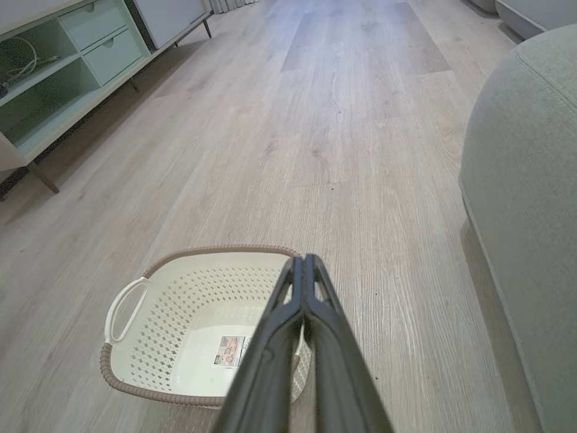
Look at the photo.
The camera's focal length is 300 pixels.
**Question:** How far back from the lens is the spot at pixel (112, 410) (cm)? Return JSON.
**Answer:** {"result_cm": 53.7}

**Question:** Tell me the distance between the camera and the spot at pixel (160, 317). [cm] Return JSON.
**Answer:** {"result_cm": 54.1}

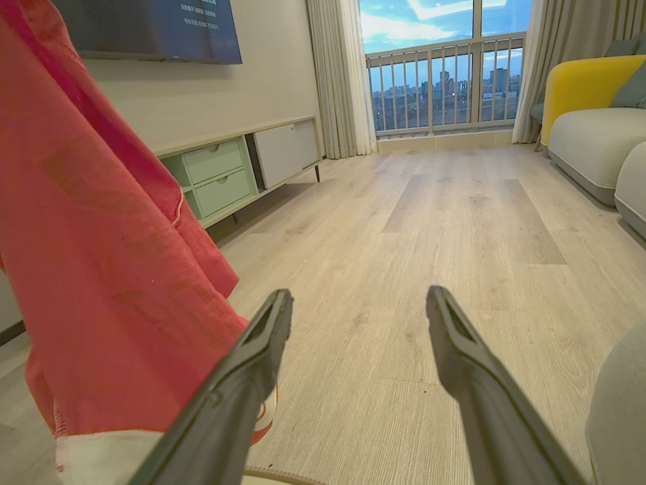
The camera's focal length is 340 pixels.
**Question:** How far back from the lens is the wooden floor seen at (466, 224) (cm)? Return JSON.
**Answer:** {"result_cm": 157.1}

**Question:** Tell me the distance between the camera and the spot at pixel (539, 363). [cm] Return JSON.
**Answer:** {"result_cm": 75.2}

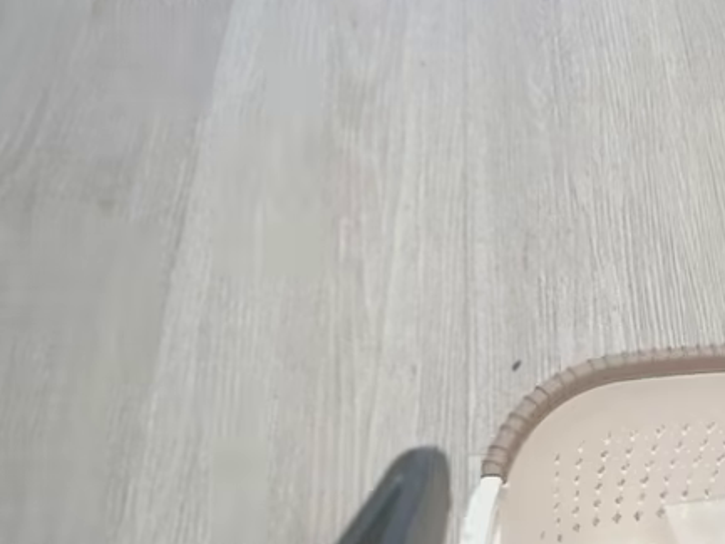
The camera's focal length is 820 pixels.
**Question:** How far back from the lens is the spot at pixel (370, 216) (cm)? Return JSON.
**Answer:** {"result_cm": 60.6}

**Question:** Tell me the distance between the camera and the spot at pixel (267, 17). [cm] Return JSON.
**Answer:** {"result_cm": 74.1}

